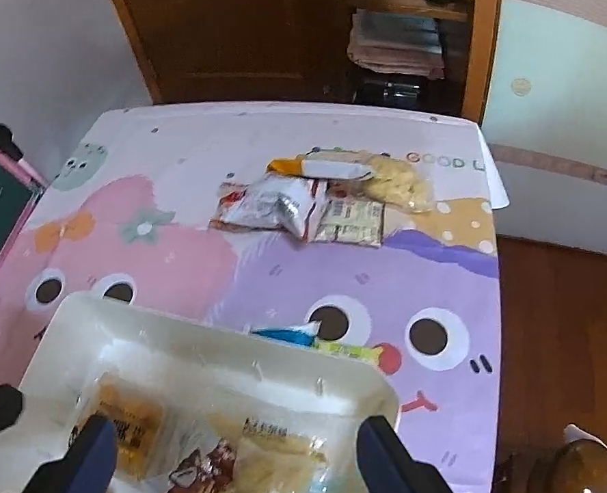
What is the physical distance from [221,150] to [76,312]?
324mm

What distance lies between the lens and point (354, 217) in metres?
0.465

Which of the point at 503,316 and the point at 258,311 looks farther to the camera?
the point at 503,316

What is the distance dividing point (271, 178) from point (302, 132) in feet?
0.583

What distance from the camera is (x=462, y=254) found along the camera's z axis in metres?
0.445

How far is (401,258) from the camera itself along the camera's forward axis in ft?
1.466

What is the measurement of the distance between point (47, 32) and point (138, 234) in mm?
1112

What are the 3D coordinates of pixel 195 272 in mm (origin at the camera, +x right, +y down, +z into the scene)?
(-121, 28, 456)

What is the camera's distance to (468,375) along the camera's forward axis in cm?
36.0

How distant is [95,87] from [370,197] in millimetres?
1353

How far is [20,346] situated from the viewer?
1.355 ft

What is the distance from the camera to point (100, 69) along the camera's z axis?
1.389 metres

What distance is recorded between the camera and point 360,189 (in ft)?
1.610

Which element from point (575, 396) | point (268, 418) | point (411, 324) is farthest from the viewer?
point (575, 396)

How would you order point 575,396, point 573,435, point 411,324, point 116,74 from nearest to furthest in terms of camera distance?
point 411,324 < point 573,435 < point 575,396 < point 116,74

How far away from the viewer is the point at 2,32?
891 millimetres

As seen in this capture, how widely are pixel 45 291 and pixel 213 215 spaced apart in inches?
9.45

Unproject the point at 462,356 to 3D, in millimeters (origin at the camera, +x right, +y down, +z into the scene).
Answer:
(156, 99, 373)

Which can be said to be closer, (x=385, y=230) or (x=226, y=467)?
(x=226, y=467)

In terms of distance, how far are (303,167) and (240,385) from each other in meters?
0.244

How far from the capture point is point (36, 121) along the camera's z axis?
111.8 cm

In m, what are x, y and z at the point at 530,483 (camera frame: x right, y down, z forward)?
(0.324, 0.296, 0.439)

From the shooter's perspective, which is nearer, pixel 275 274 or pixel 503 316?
pixel 275 274
